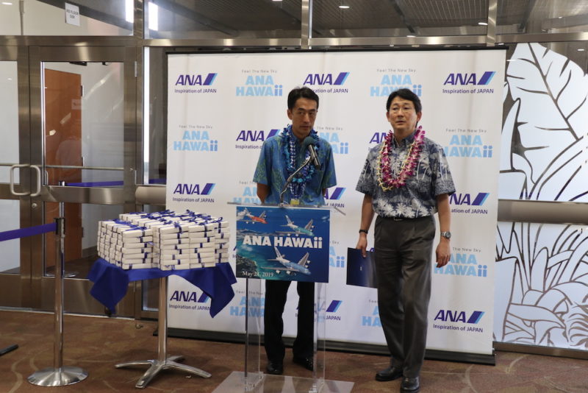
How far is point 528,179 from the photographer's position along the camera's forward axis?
14.2 feet

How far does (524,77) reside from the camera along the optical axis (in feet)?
14.0

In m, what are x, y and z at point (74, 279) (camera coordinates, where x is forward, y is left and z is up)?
(5.19, 1.91, -0.72)

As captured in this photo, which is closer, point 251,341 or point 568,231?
point 251,341

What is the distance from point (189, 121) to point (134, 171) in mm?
743

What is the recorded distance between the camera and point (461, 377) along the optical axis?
3857mm

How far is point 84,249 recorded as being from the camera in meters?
5.25

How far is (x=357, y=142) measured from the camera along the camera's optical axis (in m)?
4.29

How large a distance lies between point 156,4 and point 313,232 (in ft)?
8.92

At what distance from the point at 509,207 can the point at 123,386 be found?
2.90m

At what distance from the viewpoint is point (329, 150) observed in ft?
12.3

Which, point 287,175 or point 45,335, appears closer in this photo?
point 287,175

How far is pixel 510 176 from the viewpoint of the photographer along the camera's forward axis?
171 inches

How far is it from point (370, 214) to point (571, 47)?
1921 mm

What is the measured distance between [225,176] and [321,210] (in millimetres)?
1474

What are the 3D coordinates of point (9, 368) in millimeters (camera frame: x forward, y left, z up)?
(3865, 1846, -1116)

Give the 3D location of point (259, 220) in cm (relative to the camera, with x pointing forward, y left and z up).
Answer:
(326, 19, -13)

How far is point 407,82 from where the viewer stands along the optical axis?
4.21 m

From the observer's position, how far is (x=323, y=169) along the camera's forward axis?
3.74 m

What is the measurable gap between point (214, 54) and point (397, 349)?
2497mm
